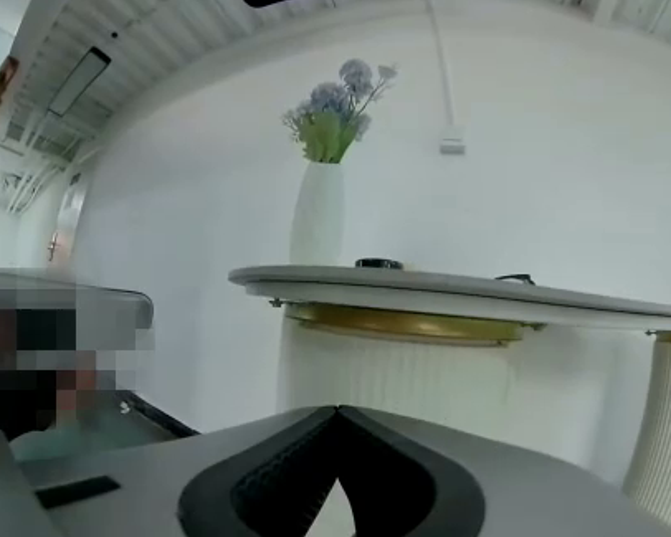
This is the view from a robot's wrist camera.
### distance camera point (190, 164)
Use a full sentence.
The z-distance from the camera to point (190, 164) is 1.28 meters.

### From the camera, how far is point (156, 146)? Use a full sentence.
From the lens, point (156, 146) is about 1.48 meters away.

### i need the depth for point (281, 71)
Use a full sentence.
Relative to the camera, point (281, 71) sits at a depth of 1.21 meters.

### i need the depth for point (157, 98)
Use a full sentence.
The camera sees point (157, 98) at a depth of 1.71 meters.

### I'm wondering how far point (190, 164) is from point (281, 71). Use a full sentence.
Going straight from point (281, 71) to point (190, 164) covers 0.74 meters.

### Which is more close to camera, point (210, 167) or point (194, 324)? Use a full sentence.
For point (210, 167) versus point (194, 324), closer to the camera is point (194, 324).

